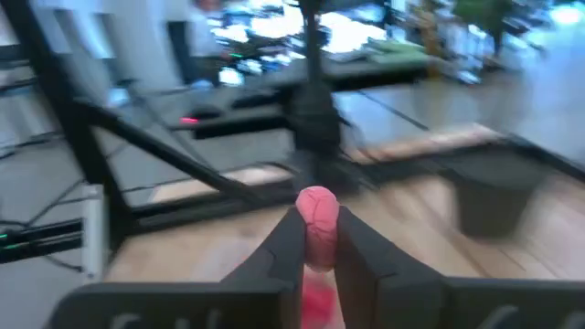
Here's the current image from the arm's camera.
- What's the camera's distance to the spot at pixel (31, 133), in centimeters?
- Estimated at 376.4 cm.
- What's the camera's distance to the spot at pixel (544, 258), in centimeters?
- Estimated at 33.3 cm.
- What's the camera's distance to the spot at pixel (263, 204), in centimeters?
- Estimated at 52.0 cm.
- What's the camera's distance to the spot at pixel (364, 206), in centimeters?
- Estimated at 47.8 cm.
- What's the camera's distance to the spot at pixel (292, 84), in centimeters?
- Estimated at 77.0 cm.
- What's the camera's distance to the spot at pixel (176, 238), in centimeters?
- Estimated at 48.4 cm.
